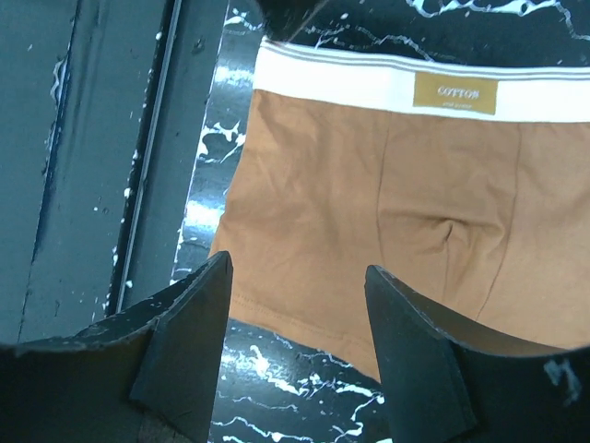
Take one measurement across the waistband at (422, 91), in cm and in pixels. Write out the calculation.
True span ≈ 3.6 cm
Endpoints: (420, 113), (425, 61)
Span in the image = √((425 − 420)² + (113 − 61)²) = 52 px
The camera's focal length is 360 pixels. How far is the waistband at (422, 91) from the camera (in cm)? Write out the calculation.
Distance from the camera = focal length × true span / span in the image = 360 × 3.6 / 52 = 24.9 cm
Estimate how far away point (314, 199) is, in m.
0.256
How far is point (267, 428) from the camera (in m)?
0.269
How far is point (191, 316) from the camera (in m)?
0.097
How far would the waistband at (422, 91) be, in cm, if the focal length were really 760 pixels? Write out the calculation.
Distance from the camera = focal length × true span / span in the image = 760 × 3.6 / 52 = 52.6 cm
